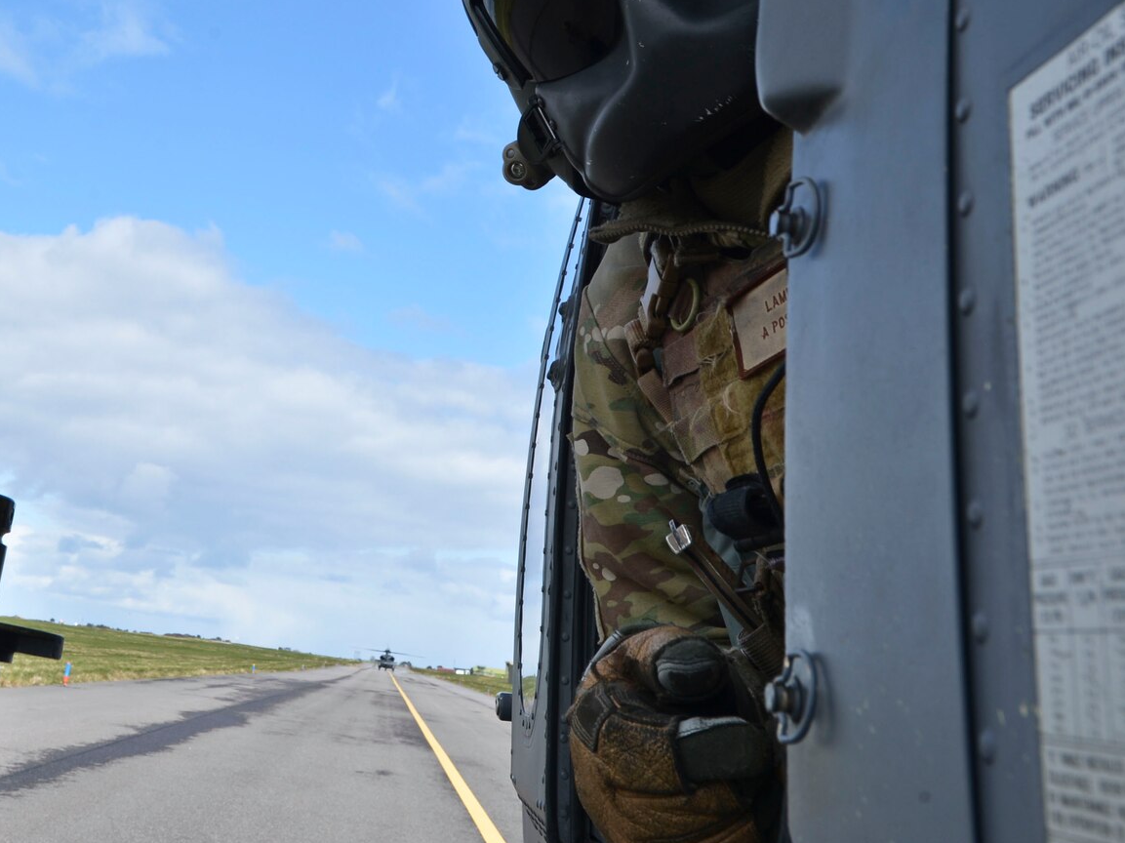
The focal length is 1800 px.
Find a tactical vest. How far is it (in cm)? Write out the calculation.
Location: (709, 351)
Opposite edges: (690, 236), (727, 484)
Size in pixels = √((727 - 690)² + (484 - 236)²) = 251 px
True size ≈ 15.6 cm
Depth = focal length · true size / size in pixels = 1800 · 15.6 / 251 = 111.9 cm
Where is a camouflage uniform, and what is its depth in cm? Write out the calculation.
Location: (674, 382)
Opposite edges: (623, 624), (780, 133)
Size in pixels = √((780 - 623)² + (624 - 133)²) = 515 px
True size ≈ 34.2 cm
Depth = focal length · true size / size in pixels = 1800 · 34.2 / 515 = 119.5 cm
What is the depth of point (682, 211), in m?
1.14
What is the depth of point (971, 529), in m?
0.61
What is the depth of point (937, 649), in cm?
61.7
